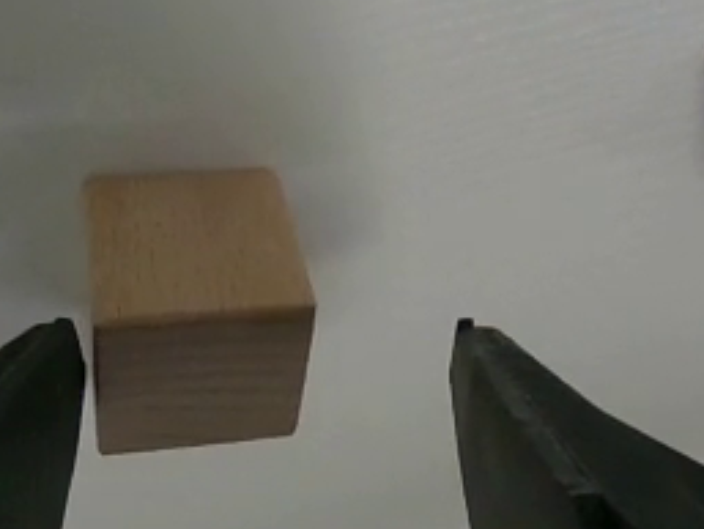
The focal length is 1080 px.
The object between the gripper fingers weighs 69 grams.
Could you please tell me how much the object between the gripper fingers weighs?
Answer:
It weighs 69 grams.
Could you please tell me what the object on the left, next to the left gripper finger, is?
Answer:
A wooden block
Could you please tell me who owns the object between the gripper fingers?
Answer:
I'm sorry, but I can't tell from the photo who owns it.
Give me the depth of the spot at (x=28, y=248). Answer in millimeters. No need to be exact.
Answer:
164 mm
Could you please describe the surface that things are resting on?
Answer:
It is a plain, pale whitish-grey surface.
